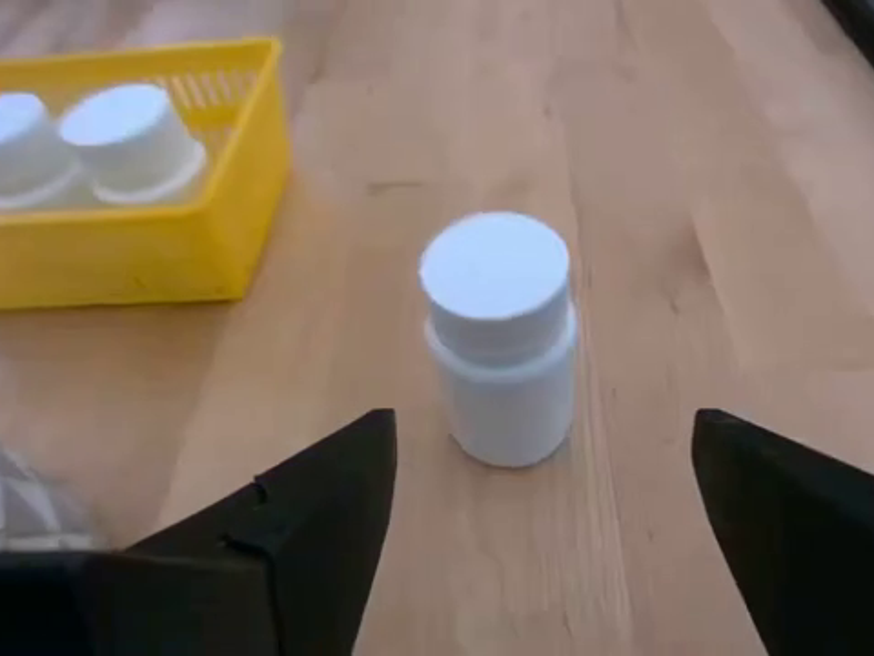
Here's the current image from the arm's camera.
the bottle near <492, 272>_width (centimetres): 3.9
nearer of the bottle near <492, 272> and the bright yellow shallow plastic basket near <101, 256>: bottle
